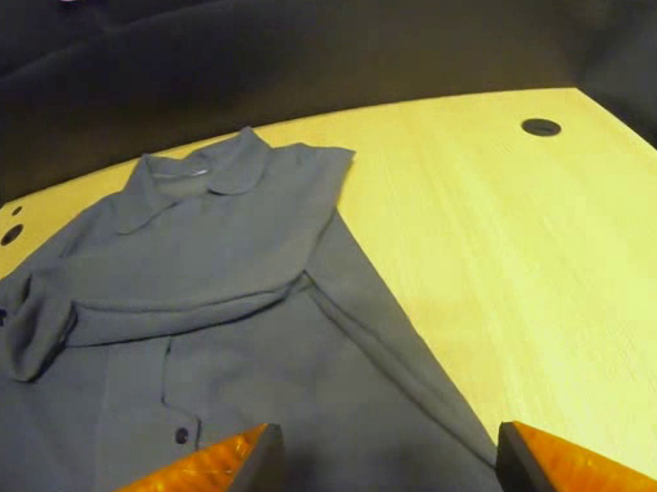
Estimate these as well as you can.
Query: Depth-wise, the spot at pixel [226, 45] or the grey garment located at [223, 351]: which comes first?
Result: the grey garment located at [223, 351]
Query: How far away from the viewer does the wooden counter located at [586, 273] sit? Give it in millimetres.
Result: 295 millimetres
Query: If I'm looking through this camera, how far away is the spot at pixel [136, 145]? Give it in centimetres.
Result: 60.3 centimetres
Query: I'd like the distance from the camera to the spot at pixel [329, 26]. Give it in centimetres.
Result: 45.1 centimetres
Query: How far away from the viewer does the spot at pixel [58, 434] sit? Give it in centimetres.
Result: 26.6 centimetres
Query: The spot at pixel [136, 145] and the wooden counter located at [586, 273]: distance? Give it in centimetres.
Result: 64.2 centimetres
